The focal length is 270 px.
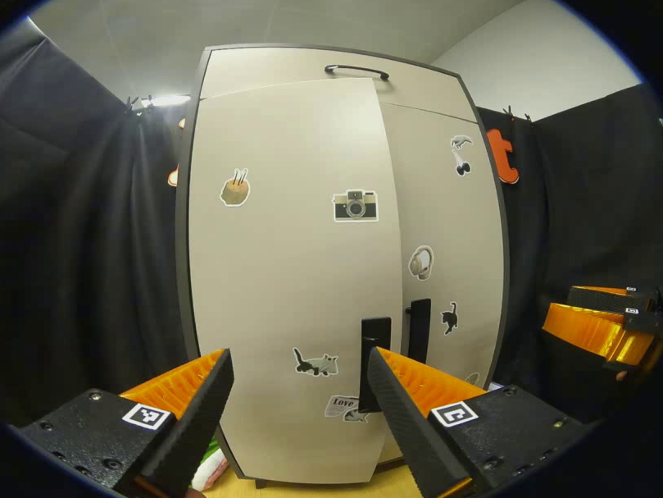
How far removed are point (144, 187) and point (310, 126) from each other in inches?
27.62

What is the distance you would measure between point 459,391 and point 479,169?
1.390 ft

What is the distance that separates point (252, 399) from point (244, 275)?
193 millimetres

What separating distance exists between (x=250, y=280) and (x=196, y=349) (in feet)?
0.432

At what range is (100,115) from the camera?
1.402ft

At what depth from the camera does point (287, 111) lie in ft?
0.970

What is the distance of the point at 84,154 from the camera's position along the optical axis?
1.342 ft

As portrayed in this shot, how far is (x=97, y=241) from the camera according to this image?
0.505 metres

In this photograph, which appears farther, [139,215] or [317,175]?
[139,215]

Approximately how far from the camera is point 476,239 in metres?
0.379

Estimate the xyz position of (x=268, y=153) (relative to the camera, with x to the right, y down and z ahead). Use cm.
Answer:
(-7.5, -13.2, 29.2)

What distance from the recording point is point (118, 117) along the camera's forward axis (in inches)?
20.64

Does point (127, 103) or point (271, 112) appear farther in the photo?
point (127, 103)

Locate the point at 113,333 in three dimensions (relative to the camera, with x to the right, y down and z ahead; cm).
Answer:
(-59.9, 28.6, 51.1)

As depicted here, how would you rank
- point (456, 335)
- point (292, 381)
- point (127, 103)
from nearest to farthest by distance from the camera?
point (292, 381) < point (456, 335) < point (127, 103)

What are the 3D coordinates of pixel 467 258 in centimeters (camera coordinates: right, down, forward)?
(21.5, 1.8, 37.5)

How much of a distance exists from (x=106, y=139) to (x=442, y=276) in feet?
3.032

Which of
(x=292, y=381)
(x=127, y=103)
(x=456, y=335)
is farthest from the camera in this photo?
(x=127, y=103)

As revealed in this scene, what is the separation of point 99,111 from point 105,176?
232mm

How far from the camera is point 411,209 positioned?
1.181ft

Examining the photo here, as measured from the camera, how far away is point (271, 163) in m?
0.292

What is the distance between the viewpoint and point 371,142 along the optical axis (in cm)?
30.2

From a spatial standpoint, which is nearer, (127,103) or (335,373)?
(335,373)
